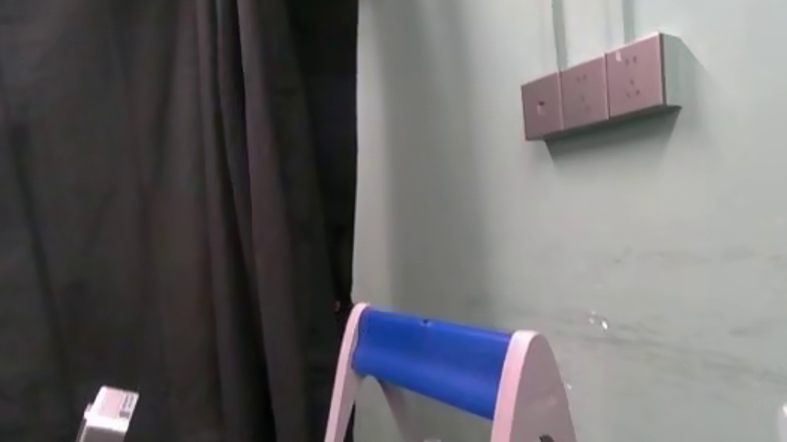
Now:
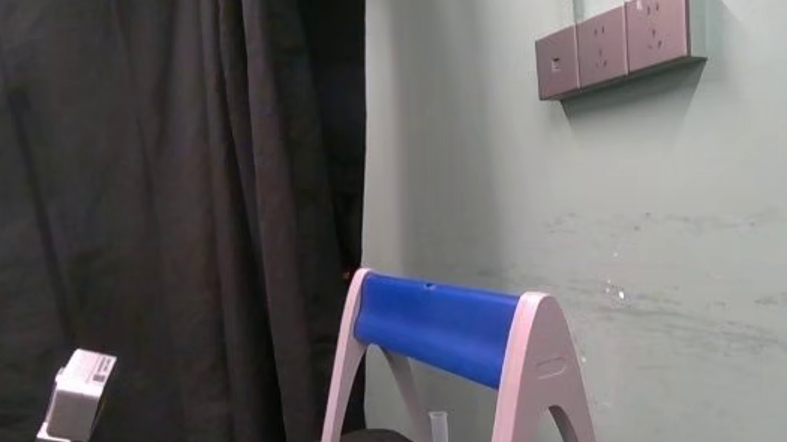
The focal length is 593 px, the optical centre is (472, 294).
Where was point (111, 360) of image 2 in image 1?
[134, 396]
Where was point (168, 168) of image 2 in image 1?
[164, 201]
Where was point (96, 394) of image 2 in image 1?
[123, 430]
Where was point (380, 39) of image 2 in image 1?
[370, 77]
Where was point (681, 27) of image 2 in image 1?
[657, 78]
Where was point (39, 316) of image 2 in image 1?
[33, 347]
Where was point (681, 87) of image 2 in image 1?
[657, 132]
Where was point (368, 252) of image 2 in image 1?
[358, 281]
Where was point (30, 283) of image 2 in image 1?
[25, 315]
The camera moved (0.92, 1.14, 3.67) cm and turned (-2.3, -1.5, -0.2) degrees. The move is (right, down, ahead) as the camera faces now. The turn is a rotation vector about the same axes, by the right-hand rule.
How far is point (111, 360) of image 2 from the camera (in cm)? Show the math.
Same point in image 1: (134, 396)
Lens distortion: small
With the camera's turn undone = (134, 396) rotated by (2.3, 1.5, 0.2) degrees = (156, 369)
Disparity in x = 156 - 111 = 45 px
Pixels from centre = 156 - 472 = -316 px
Depth = (focal length · move right - pixels from centre · move ahead) / disparity = (593 · 0.92 - (-316) · 3.67) / 45 = (545.56 - (-1159.72)) / 45 = 1705.28 / 45 = 37.9 cm
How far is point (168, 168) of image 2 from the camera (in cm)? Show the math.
Same point in image 1: (164, 201)
Lens distortion: small
With the camera's turn undone = (164, 201) rotated by (2.3, 1.5, 0.2) degrees = (182, 177)
Disparity in x = 182 - 168 = 14 px
Pixels from centre = 182 - 472 = -290 px
Depth = (focal length · move right - pixels from centre · move ahead) / disparity = (593 · 0.92 - (-290) · 3.67) / 14 = (545.56 - (-1064.3)) / 14 = 1609.86 / 14 = 115.0 cm
